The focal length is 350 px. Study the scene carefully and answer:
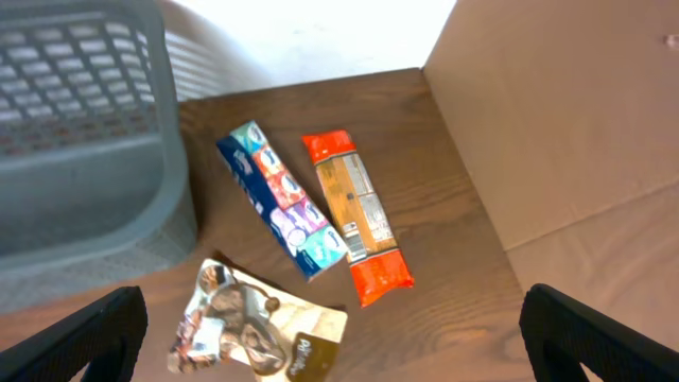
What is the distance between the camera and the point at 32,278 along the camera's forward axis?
0.335 meters

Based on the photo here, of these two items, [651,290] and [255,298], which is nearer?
[651,290]

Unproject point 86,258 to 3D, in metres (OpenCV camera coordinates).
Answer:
(-0.194, 0.053, 0.265)

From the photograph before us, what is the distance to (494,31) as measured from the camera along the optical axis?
0.525 m

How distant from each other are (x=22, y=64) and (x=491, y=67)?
64.3cm

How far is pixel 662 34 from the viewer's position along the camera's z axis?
1.066 feet

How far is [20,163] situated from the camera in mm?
521

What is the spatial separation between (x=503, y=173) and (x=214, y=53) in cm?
51.7

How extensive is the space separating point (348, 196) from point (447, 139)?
0.253 meters

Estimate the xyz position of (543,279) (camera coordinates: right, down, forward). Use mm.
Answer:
(324, 141, 534)

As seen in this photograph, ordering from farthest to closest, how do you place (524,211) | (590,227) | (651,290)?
(524,211) → (590,227) → (651,290)

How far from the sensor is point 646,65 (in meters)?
0.341

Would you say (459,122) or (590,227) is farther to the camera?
(459,122)

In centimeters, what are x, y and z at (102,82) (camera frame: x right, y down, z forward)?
(-33.0, -15.1, 48.1)

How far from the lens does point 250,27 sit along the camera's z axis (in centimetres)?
53.6

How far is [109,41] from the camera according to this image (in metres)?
0.414

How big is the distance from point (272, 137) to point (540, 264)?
1.631ft

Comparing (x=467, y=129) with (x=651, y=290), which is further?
(x=467, y=129)

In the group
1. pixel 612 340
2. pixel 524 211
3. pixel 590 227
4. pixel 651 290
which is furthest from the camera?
pixel 524 211

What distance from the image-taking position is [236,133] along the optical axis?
0.558m

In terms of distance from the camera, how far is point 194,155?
1.968ft

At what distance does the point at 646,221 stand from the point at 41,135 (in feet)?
2.611

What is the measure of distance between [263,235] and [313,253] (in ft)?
0.348
